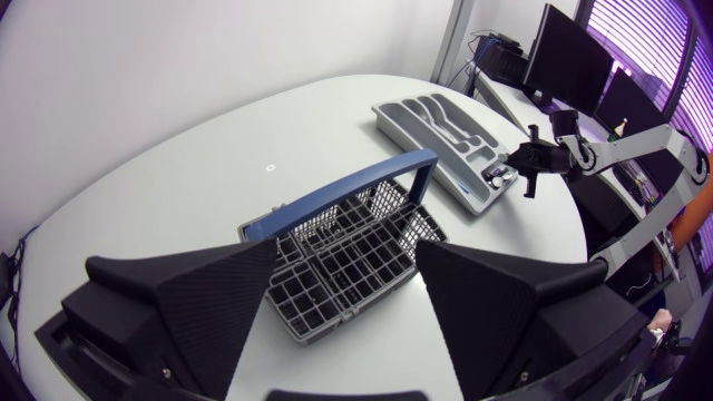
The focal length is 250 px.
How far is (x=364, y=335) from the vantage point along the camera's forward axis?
1.012 feet

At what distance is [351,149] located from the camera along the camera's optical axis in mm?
571

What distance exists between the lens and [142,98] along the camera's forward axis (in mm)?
423

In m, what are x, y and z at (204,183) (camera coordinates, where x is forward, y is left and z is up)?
(0.453, 0.285, -0.003)

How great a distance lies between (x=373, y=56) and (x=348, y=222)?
0.84 m

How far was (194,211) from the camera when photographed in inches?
16.02

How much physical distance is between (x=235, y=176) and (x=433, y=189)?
0.41 metres

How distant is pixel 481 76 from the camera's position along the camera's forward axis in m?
1.14

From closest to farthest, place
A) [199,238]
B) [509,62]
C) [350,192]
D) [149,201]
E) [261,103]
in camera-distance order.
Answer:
[350,192] < [199,238] < [149,201] < [261,103] < [509,62]

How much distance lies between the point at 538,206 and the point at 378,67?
2.638ft

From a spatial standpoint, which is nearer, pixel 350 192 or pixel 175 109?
pixel 350 192

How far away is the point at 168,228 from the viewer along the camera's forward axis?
373mm

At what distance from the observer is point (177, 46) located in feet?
1.37

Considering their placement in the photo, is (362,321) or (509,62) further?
(509,62)

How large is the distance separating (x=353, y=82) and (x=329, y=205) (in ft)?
2.33

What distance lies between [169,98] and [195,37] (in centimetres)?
16.2

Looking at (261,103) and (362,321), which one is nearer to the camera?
(362,321)

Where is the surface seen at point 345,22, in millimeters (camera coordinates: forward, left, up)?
(718, 0, 526)

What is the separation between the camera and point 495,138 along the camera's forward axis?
617 mm

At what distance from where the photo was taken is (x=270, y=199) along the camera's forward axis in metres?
0.45

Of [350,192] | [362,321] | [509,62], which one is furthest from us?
[509,62]

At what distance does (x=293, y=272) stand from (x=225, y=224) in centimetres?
22.3

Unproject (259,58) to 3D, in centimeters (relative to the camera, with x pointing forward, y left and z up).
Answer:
(60.6, 23.9, 33.9)
